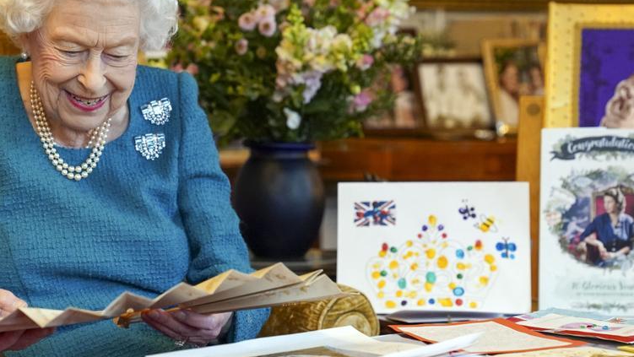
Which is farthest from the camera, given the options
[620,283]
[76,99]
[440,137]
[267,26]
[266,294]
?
[440,137]

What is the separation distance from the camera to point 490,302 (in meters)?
2.10

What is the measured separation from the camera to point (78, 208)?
187cm

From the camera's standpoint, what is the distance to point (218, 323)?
5.77 feet

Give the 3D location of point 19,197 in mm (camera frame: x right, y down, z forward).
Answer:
(-459, 30, 1847)

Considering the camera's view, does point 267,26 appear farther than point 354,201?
Yes

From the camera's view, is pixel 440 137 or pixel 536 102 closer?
pixel 536 102

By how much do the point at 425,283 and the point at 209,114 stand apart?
2.49 ft

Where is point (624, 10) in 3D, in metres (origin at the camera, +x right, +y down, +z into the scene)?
(0.63, -0.34, 2.48)

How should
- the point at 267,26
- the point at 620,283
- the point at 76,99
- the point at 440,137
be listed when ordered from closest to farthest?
the point at 76,99 → the point at 620,283 → the point at 267,26 → the point at 440,137

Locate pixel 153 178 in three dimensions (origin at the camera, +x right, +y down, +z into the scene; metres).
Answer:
(-0.27, 0.00, 1.95)

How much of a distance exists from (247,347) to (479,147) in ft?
8.90

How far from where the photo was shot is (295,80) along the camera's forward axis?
254 centimetres

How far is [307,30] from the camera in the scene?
8.25ft

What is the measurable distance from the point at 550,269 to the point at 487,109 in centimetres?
224

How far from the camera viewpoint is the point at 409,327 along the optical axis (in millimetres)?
1697

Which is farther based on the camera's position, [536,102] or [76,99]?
[536,102]

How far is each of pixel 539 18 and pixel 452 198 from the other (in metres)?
2.73

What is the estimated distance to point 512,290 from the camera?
82.8 inches

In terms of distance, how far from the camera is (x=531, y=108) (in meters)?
2.43

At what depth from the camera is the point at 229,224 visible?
1.97 meters

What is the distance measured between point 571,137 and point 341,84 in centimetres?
60

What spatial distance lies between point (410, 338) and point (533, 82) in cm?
295
